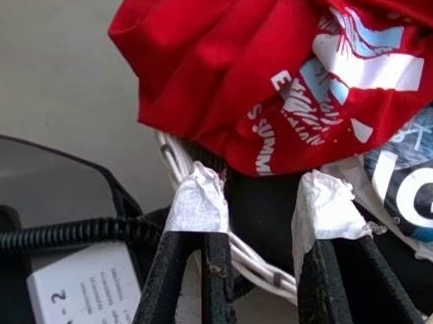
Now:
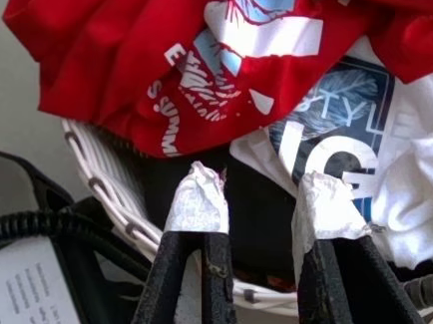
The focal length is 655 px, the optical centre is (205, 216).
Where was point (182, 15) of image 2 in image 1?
[290, 44]
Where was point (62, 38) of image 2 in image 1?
[170, 56]
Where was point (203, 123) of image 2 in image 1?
[301, 146]
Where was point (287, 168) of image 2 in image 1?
[379, 195]
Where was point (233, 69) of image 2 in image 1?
[341, 98]
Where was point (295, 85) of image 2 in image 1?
[394, 117]
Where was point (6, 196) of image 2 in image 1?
[85, 201]
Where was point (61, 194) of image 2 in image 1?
[132, 203]
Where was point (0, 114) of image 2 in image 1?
[62, 122]
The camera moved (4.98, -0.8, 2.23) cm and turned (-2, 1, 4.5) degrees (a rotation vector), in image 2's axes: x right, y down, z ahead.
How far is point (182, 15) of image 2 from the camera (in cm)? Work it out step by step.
In image 1: (290, 44)
Lens distortion: small
Without the rotation = (290, 44) rotated by (2, -1, -4.5) degrees = (264, 14)
Disparity in x = 264 - 182 = 82 px
Pixels from centre = 264 - 205 = 59 px
Depth = (focal length × move right - pixels from centre × move ahead) / disparity = (655 × 4.98 - 59 × 2.23) / 82 = (3261.9 - 131.57) / 82 = 3130.33 / 82 = 38.2 cm
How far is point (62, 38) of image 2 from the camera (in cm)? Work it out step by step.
In image 1: (170, 56)
Lens distortion: small
Without the rotation = (170, 56) rotated by (2, -1, -4.5) degrees = (145, 35)
Disparity in x = 145 - 62 = 83 px
Pixels from centre = 145 - 205 = -60 px
Depth = (focal length × move right - pixels from centre × move ahead) / disparity = (655 × 4.98 - (-60) × 2.23) / 83 = (3261.9 - (-133.8)) / 83 = 3395.7 / 83 = 40.9 cm
